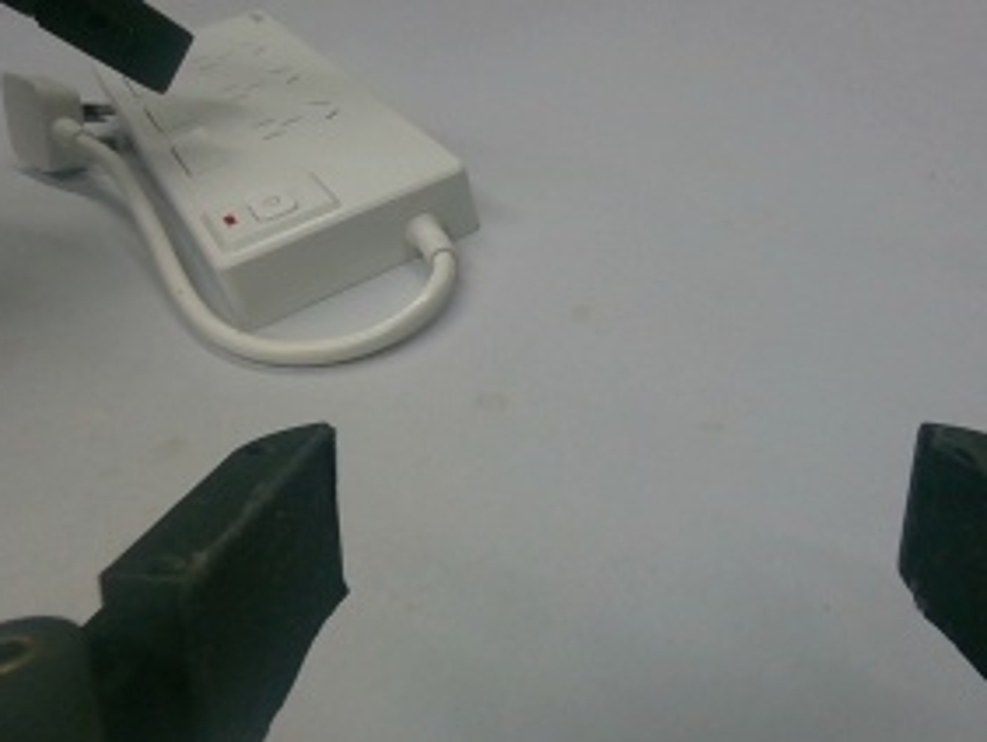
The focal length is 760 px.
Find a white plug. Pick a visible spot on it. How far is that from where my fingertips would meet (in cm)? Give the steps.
Where the fingertips would meet: at (612, 463), depth ≈ 11.2 cm
White plug: at (40, 99), depth ≈ 30.7 cm
Forward = object depth − fingertip depth = 30.7 − 11.2 = 19.5 cm
Right of the fingertips ≈ -21.7 cm
Down from the fingertips ≈ -13.7 cm
Distance = √(forward² + right² + down²) = √(19.5² + (-21.7)² + (-13.7)²) = 32.2 cm
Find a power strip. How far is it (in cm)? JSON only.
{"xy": [299, 176], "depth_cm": 25.4}
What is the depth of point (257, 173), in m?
0.259
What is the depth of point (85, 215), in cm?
30.5
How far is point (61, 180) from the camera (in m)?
0.329
